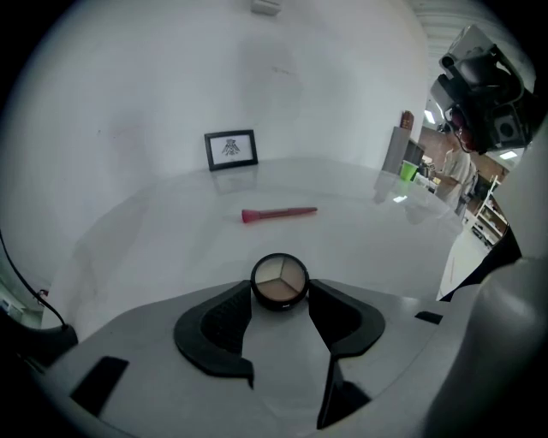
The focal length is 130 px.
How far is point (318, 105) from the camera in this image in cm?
40.0

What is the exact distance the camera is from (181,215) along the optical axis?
18.9 centimetres

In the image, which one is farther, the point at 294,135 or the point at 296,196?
the point at 294,135

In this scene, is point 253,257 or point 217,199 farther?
point 217,199

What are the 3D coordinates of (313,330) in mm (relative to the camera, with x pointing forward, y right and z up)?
(82, 29, -91)

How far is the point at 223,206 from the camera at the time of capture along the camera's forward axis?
211mm

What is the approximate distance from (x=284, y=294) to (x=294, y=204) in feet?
0.510

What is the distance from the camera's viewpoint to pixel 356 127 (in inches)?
20.70

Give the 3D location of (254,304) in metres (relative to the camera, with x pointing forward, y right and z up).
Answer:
(0.100, -0.020, -0.076)

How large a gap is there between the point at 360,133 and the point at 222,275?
842 mm

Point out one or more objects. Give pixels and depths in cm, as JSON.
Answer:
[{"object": "round black eyeshadow compact", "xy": [280, 280], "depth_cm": 9.7}]

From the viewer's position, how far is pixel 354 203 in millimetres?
235

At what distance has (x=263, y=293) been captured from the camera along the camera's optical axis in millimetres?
90

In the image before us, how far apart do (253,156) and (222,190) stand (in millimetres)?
201

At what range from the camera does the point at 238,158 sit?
0.376m

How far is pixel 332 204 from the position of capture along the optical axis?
0.741ft

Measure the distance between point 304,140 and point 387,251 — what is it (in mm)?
482

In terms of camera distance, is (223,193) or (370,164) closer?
(223,193)
